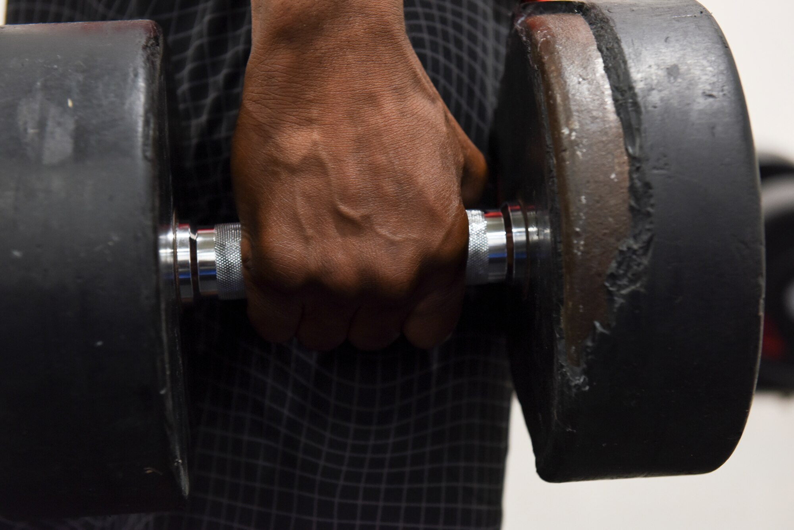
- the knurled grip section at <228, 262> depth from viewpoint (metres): 0.339
